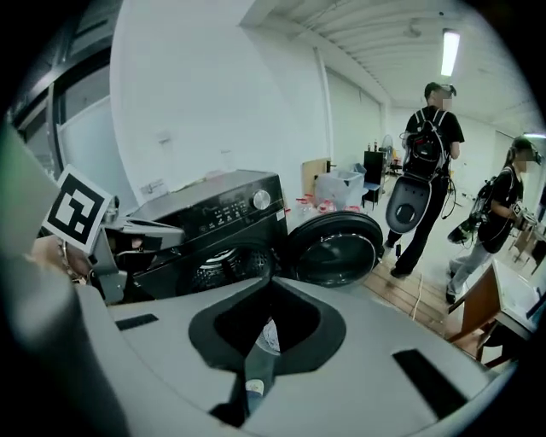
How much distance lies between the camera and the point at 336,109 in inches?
69.19

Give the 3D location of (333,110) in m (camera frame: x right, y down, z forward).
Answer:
(1.059, -1.832, 1.731)

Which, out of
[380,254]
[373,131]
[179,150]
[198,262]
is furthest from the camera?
[373,131]

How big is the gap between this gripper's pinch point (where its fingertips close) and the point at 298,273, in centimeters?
46.9

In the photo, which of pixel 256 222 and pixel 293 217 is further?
pixel 293 217

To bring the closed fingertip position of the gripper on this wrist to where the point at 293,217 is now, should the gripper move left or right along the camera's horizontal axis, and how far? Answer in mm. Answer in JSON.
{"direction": "right", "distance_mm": 213}

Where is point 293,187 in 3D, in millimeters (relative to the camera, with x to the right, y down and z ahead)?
(270, -371, 1601)

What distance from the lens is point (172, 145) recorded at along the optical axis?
0.780 meters

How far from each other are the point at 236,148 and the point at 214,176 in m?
0.553

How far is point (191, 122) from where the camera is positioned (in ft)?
2.586

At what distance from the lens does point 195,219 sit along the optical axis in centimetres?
32.8

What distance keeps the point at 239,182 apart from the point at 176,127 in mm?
910

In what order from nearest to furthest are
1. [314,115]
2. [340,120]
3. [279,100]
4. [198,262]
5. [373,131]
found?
[198,262], [279,100], [314,115], [340,120], [373,131]

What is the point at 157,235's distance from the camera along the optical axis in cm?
13.4

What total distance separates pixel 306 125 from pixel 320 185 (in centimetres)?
81.0

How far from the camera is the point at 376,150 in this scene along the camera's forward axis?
2129 mm

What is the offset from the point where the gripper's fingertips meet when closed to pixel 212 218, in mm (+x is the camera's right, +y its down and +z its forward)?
(-168, -49, 245)

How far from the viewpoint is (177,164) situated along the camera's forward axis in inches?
33.65

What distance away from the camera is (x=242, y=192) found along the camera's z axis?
1.271ft

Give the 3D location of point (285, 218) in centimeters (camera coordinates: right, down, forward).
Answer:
(5.3, 1.0, 53.8)

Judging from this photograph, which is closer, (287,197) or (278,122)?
(278,122)

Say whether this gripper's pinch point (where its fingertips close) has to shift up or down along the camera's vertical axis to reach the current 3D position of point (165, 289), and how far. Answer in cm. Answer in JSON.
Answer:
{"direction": "down", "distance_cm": 19.8}

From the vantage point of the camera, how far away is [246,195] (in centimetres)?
39.7

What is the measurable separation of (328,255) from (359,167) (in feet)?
8.507

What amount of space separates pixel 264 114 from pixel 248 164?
53.6 centimetres

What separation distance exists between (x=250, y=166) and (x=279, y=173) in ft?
1.185

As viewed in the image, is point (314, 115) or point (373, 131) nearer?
point (314, 115)
